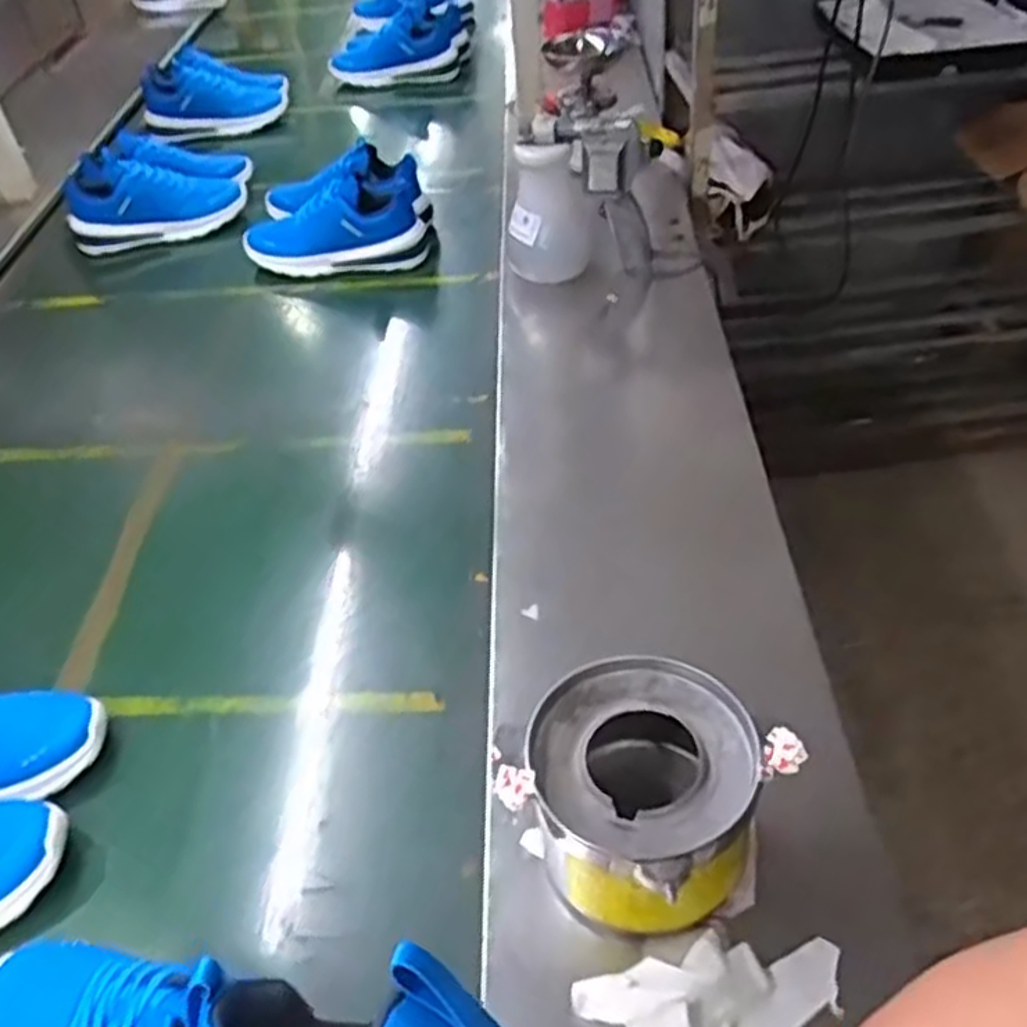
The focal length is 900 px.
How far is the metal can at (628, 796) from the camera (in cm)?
59.0
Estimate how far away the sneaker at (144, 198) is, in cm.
138.3
